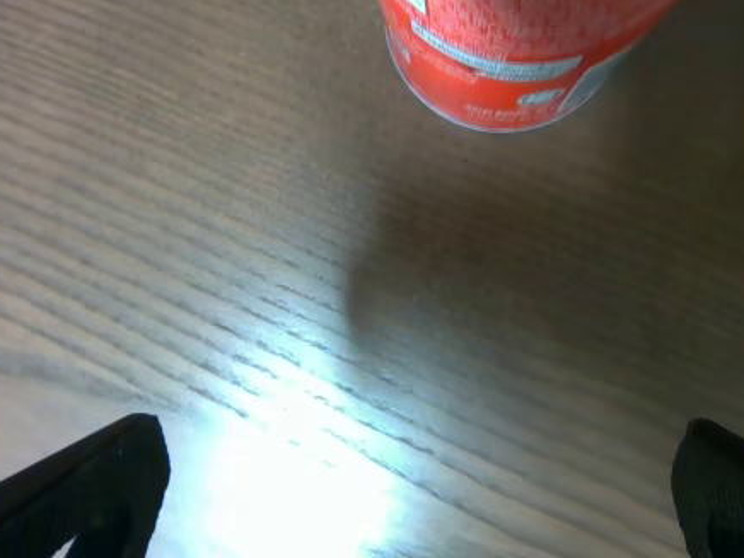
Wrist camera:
what's the in-plane offset to the red Kerepek Kentang can located at (x=517, y=17) from the tool tip's line
Roughly is fine. -> 2 cm right, 7 cm up
Camera distance of the red Kerepek Kentang can located at (x=517, y=17)? Roughly is fine. -> about 8 cm
